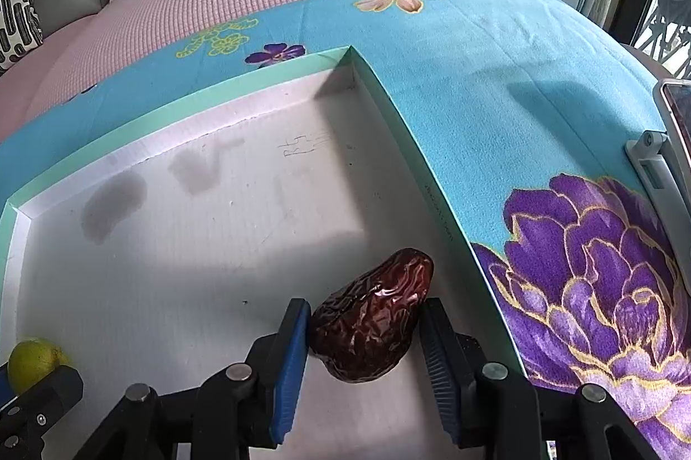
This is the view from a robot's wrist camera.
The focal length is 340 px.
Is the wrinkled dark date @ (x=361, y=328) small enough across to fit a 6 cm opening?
yep

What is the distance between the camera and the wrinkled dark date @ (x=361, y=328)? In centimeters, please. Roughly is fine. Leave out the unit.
11

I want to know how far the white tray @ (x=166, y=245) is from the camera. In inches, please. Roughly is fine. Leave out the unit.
6

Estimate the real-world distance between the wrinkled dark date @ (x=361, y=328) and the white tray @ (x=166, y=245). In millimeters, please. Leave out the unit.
120

